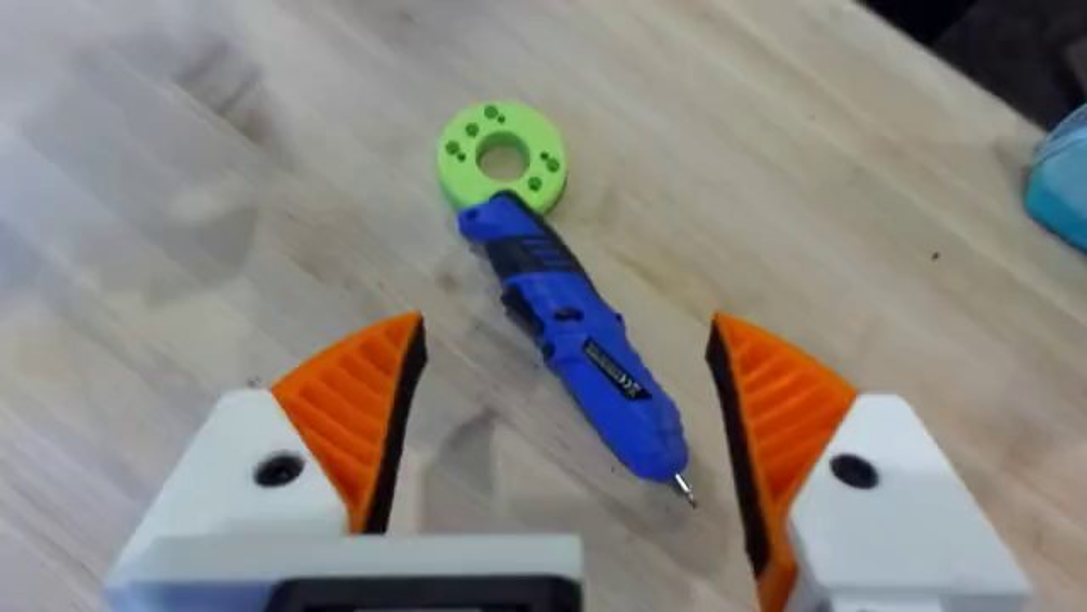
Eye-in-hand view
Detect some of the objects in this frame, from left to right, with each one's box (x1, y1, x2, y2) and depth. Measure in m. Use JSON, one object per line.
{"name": "green plastic ring", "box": [436, 100, 567, 214], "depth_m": 0.417}
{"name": "blue electric screwdriver", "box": [459, 192, 695, 505], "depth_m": 0.364}

